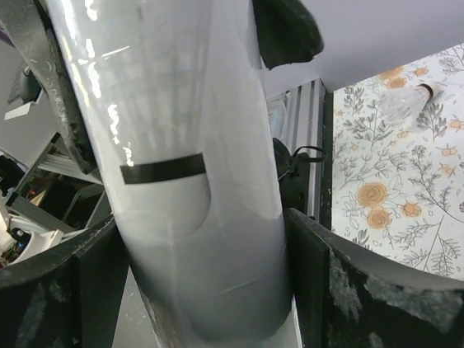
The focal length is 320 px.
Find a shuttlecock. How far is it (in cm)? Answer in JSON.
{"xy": [401, 105], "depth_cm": 50.0}
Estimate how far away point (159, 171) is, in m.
0.10
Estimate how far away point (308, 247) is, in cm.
10.9
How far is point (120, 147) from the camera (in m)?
0.10
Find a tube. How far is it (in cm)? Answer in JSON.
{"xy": [160, 47], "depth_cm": 8.6}
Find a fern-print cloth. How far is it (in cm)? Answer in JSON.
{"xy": [401, 182], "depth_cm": 42.3}
